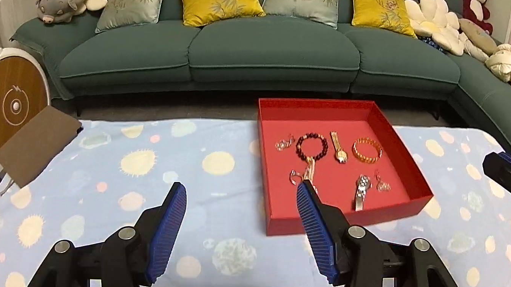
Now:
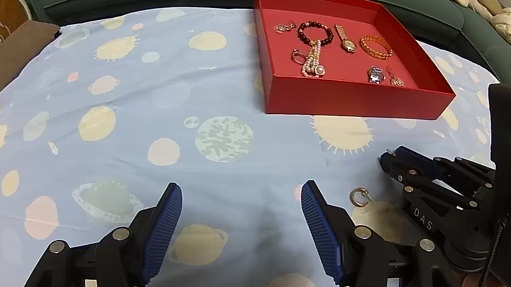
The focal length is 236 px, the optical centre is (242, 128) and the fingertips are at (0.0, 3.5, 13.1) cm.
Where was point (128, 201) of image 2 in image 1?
out of view
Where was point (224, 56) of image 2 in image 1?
[232, 180]
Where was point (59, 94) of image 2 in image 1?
[91, 202]
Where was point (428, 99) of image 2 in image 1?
[408, 204]
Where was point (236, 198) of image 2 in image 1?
out of view
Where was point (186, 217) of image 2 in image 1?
out of view
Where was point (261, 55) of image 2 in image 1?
[264, 179]
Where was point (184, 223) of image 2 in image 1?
out of view
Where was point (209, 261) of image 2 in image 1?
out of view
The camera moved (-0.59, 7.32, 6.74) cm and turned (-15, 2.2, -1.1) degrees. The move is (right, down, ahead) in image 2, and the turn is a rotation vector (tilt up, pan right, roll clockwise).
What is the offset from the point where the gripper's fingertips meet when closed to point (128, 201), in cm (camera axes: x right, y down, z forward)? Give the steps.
Match in image 1: out of view, so can't triangulate
Depth ≈ 16.8 cm
Right of the camera ≈ -9.2 cm
Down from the camera ≈ 5.9 cm
Offset = (right, down, depth) - fingertips = (-9.2, 5.9, 16.8) - (0.0, 3.5, 13.1) = (-9.2, 2.4, 3.7) cm
Between the fingers? no
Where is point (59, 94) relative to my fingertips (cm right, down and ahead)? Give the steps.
Match in image 1: (91, 202)
Lens distortion: too large to triangulate
Depth ≈ 23.4 cm
Right of the camera ≈ -23.6 cm
Down from the camera ≈ -4.4 cm
Offset = (right, down, depth) - fingertips = (-23.6, -4.4, 23.4) - (0.0, 3.5, 13.1) = (-23.6, -7.9, 10.3) cm
Between the fingers? no
